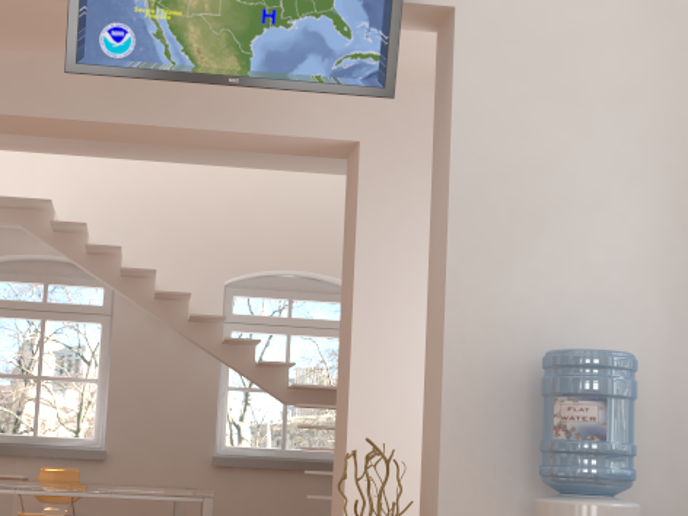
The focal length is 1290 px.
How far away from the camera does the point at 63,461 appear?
11.3 meters

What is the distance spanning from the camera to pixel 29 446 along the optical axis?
1164cm

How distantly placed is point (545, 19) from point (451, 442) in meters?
1.89

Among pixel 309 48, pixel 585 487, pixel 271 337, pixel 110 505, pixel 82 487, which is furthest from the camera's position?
pixel 271 337

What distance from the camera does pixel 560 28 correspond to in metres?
5.76

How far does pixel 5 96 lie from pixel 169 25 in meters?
2.76

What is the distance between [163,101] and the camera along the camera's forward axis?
312 inches

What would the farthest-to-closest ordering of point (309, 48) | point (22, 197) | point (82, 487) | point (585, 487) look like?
point (22, 197) > point (82, 487) > point (309, 48) > point (585, 487)

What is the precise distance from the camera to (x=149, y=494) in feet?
34.2

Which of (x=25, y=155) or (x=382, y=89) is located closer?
(x=382, y=89)

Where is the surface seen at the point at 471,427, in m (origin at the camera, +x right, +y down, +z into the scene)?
(0.53, 0.71, 5.43)

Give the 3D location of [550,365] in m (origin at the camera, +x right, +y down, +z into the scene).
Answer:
(0.82, 0.43, 5.21)

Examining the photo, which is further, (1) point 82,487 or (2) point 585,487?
(1) point 82,487

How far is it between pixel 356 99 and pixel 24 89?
6.72 ft

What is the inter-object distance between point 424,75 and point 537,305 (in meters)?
2.83

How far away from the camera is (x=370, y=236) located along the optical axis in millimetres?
8013

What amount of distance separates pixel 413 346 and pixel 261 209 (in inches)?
169

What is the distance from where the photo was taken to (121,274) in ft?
35.6

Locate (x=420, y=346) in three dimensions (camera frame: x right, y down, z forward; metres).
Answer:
(0.47, 0.54, 7.96)

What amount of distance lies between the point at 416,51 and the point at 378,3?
213 centimetres

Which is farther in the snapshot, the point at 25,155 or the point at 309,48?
the point at 25,155

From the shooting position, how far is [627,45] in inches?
228

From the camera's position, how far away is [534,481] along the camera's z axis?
544 centimetres
